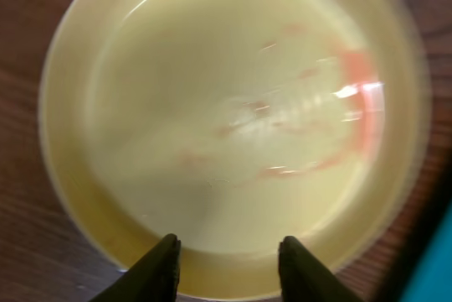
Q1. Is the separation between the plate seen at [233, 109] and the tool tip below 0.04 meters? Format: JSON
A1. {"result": false}

